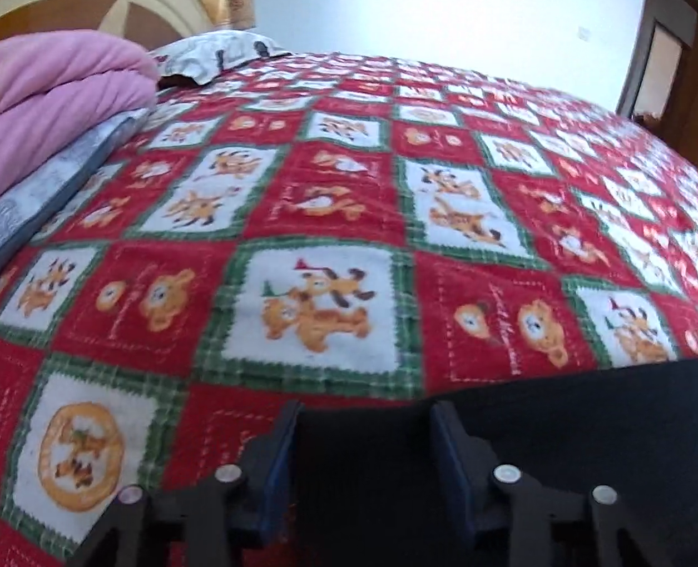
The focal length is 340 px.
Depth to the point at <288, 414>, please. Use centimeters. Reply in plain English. The point at <288, 414> appears at a camera distance of 10.0cm.
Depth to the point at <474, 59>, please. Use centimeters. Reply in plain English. The point at <474, 59> appears at a camera distance of 165.8cm.
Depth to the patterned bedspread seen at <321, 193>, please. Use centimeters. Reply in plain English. The patterned bedspread seen at <321, 193> appears at a camera distance of 23.4cm.
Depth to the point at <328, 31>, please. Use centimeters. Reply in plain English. The point at <328, 31> appears at a camera distance of 160.7cm.
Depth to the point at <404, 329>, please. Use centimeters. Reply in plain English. The point at <404, 329> appears at a camera distance of 14.6cm.
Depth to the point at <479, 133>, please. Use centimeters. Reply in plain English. The point at <479, 133> appears at a camera distance of 37.5cm.
